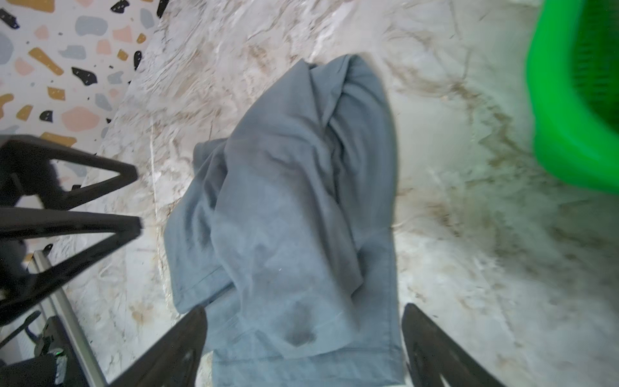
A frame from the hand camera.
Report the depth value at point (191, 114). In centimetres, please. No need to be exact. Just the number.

37

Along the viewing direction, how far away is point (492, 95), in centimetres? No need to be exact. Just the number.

19

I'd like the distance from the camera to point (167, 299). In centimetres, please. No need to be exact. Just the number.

30

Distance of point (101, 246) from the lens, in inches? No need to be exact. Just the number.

6

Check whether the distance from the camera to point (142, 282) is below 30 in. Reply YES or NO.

YES.

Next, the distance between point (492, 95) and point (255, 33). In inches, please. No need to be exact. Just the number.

13

